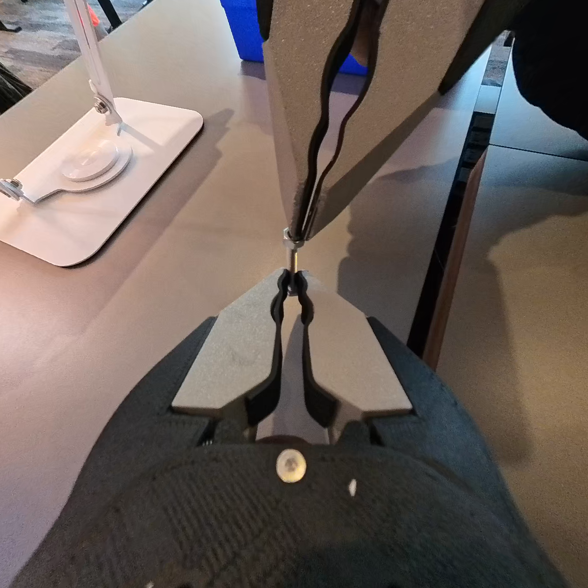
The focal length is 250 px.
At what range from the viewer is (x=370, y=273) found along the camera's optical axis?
189 millimetres

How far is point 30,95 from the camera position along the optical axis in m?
0.358

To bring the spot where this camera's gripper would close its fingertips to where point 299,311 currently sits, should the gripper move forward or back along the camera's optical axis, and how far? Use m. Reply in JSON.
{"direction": "forward", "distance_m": 0.030}

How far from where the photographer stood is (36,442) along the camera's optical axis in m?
0.163

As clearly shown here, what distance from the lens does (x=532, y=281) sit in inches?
6.83

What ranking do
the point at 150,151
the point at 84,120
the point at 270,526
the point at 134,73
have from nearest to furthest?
the point at 270,526, the point at 150,151, the point at 84,120, the point at 134,73

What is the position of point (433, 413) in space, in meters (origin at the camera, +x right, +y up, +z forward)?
(0.036, -0.031, 0.063)

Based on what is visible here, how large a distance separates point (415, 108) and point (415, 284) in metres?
0.127

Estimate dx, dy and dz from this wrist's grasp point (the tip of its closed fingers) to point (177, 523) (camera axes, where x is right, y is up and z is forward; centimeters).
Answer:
(-2.0, -5.5, -11.0)

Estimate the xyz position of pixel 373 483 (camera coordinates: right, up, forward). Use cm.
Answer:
(1.5, -3.6, 4.7)

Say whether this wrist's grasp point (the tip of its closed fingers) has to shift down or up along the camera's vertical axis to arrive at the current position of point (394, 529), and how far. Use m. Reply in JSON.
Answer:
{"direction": "down", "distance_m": 0.055}

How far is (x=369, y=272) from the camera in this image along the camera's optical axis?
0.622 ft

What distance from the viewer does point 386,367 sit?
75 mm

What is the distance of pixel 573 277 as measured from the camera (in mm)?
171

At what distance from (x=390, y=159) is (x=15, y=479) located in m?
0.372

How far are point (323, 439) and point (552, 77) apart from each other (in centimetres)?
26.9

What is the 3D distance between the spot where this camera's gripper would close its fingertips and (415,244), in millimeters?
108

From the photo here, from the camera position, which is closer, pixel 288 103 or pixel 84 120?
pixel 288 103

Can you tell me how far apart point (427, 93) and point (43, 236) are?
0.322m

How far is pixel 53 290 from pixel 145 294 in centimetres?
8.7

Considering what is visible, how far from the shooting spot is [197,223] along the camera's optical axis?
22.7 centimetres

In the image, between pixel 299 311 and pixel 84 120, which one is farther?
pixel 84 120

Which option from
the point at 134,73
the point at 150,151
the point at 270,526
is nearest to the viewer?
the point at 270,526

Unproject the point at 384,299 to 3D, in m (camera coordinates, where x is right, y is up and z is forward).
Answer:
(0.066, -0.004, 0.179)

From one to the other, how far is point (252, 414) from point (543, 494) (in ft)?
0.548

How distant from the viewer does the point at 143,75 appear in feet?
1.145

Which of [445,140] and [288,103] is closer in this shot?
[288,103]
